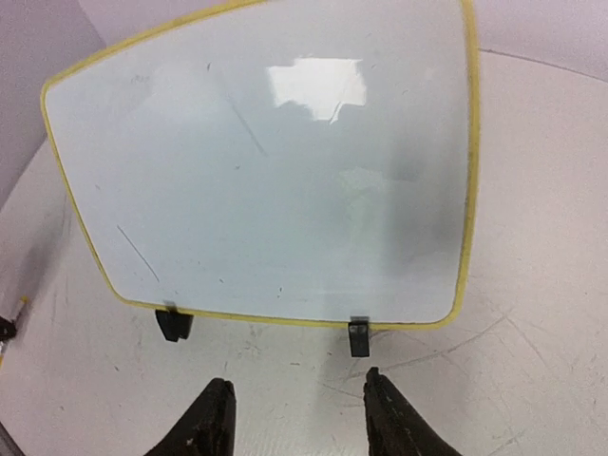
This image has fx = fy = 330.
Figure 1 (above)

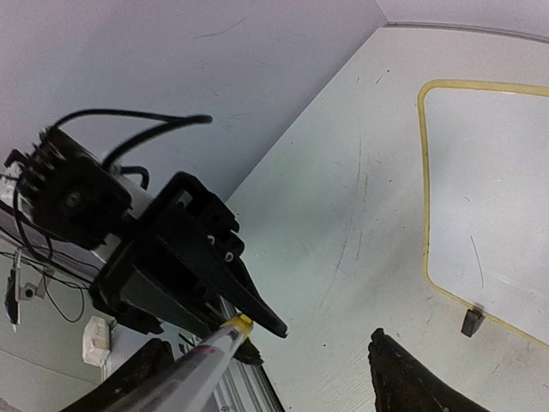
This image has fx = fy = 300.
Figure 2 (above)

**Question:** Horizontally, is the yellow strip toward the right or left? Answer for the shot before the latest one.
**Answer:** left

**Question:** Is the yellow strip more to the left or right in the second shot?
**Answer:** right

